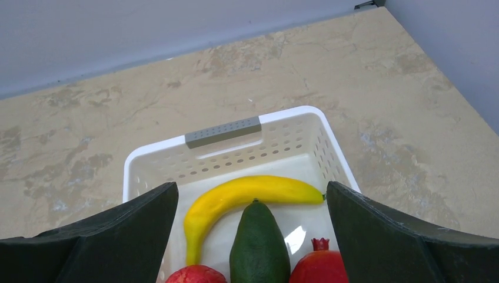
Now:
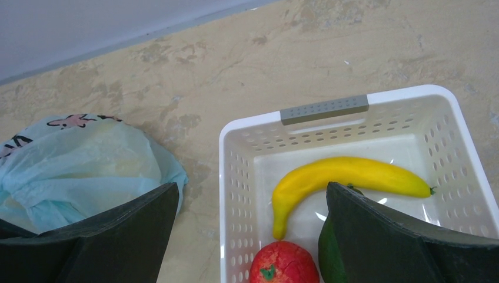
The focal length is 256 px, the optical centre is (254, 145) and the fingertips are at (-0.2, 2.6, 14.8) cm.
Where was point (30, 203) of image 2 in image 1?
out of view
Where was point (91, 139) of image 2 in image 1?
out of view
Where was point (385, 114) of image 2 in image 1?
[277, 133]
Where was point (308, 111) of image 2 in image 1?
[210, 132]
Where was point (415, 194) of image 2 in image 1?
[311, 201]
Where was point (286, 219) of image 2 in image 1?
[199, 245]
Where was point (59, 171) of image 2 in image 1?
out of view
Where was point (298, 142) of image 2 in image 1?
[208, 168]
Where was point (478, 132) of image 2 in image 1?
[353, 148]
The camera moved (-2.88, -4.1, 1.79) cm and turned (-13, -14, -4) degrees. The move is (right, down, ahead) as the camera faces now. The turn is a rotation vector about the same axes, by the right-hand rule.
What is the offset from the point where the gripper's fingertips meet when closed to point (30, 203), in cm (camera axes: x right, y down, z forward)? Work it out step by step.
Same point in image 1: out of view, so can't triangulate
Depth by eye ~ 24.6 cm
Right of the camera ~ -21.8 cm
Down from the camera ~ 5.7 cm
From the fingertips = (right, down, depth) - fingertips = (-21.8, 5.7, 24.6) - (-0.2, 2.6, 14.8) = (-21.6, 3.1, 9.8) cm
Would closing now pinch that exact spot? no
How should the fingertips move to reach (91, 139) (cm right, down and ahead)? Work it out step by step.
Same point in image 1: out of view, so can't triangulate
Depth by eye ~ 29.6 cm
Right of the camera ~ -19.0 cm
Down from the camera ~ -0.7 cm
From the fingertips = (right, down, depth) - fingertips = (-19.0, -0.7, 29.6) - (-0.2, 2.6, 14.8) = (-18.8, -3.3, 14.8) cm
Would closing now pinch that exact spot? no
